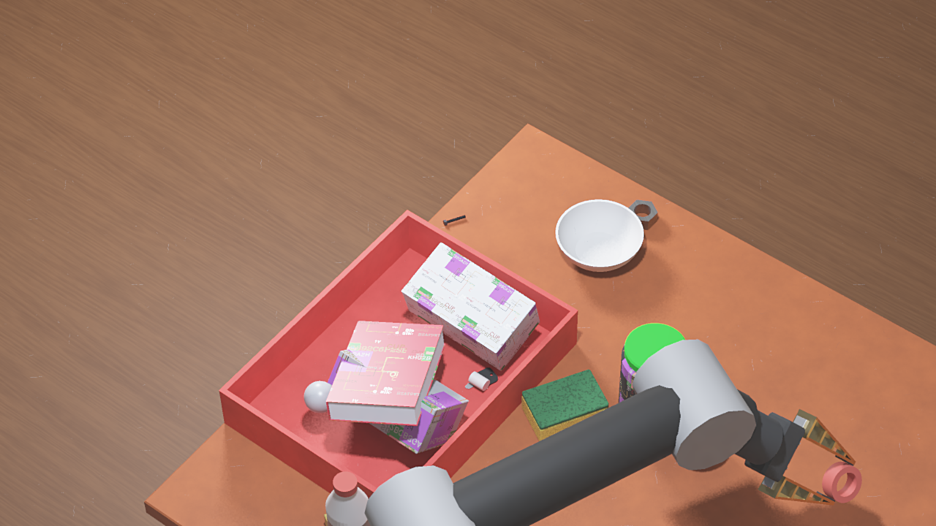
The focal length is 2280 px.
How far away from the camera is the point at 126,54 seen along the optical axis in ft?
14.501

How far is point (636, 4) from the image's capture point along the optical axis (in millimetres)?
4490

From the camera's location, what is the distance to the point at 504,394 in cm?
304.5

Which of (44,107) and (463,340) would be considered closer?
(463,340)

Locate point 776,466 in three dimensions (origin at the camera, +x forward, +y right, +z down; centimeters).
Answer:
(278.3, 37.7, 24.9)

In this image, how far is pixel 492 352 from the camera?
307.6 centimetres

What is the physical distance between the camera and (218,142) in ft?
14.009

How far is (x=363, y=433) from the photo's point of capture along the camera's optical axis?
307.9cm

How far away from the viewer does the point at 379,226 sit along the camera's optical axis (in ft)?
13.560

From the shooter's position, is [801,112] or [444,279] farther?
[801,112]

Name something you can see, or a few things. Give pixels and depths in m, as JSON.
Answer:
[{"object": "cap", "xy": [479, 380], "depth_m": 3.109}]

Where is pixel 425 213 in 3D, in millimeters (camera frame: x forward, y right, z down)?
(4151, -77, -90)

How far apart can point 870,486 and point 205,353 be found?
1368mm

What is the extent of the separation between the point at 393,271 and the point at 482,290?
0.645 feet

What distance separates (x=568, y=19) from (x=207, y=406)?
1.129 m

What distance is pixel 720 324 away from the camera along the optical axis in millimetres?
3195

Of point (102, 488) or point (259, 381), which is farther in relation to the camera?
point (102, 488)

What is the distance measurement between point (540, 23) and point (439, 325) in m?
1.500
